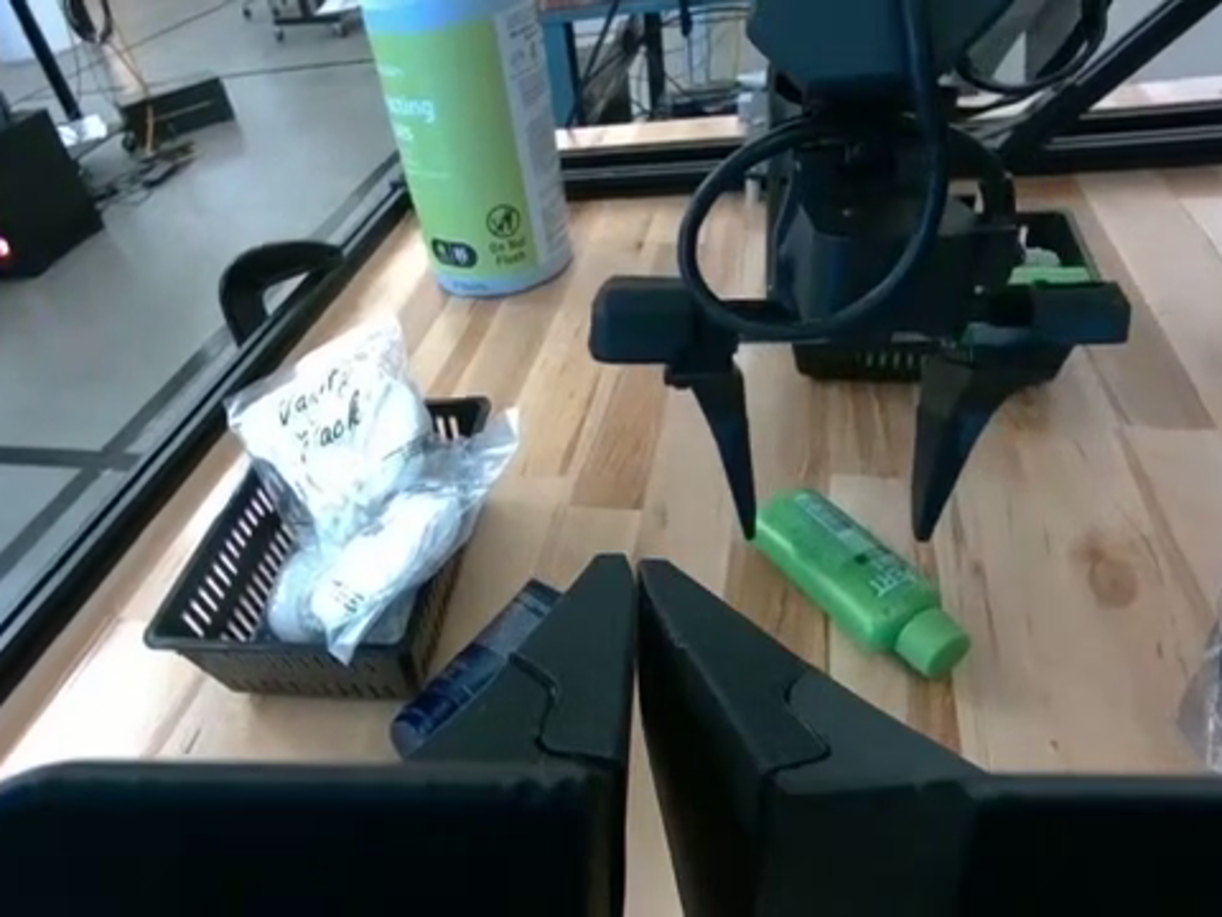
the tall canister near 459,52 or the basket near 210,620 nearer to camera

basket

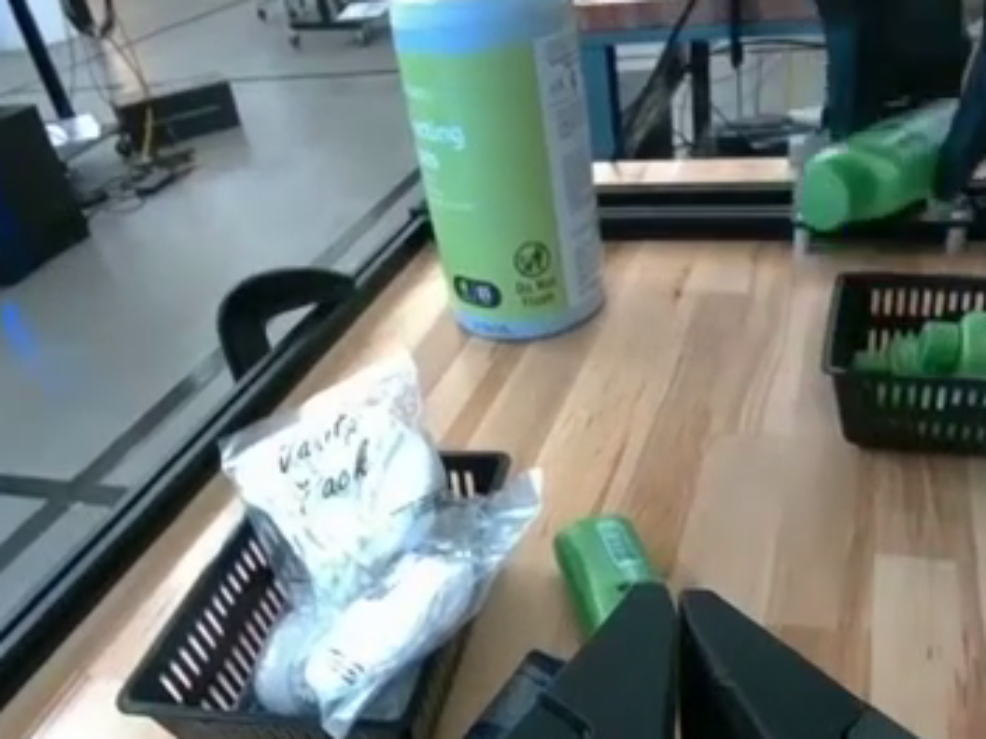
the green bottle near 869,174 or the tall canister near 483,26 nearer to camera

green bottle

